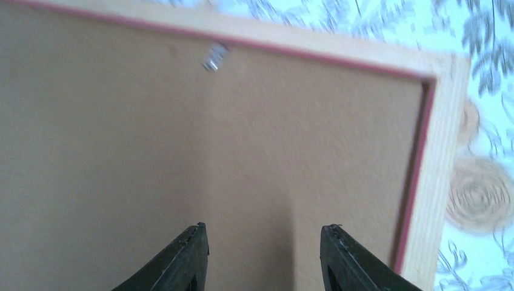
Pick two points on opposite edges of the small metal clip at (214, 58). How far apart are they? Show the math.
Actual size ≈ 1.7 cm
Opposite edges: (208, 70), (222, 44)
Size in the image = √((222 − 208)² + (70 − 44)²) = 30 px
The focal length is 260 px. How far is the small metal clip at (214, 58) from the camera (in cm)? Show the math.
Distance from the camera = focal length × actual size / size in the image = 260 × 1.7 / 30 = 14.7 cm
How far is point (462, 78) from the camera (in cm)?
13.0
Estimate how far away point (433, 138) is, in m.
0.129
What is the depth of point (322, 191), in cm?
13.2
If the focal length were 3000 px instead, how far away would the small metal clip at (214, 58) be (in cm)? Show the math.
Distance from the camera = focal length × actual size / size in the image = 3000 × 1.7 / 30 = 170.0 cm
